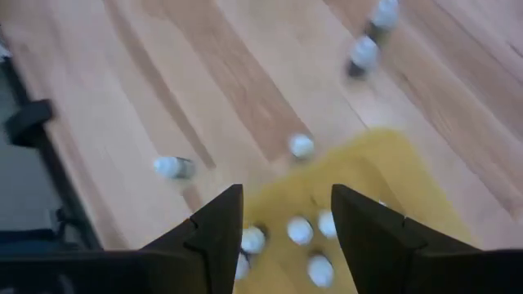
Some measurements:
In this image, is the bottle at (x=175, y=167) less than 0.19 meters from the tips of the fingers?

yes

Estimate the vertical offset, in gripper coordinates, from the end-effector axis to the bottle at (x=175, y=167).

0.039 meters down

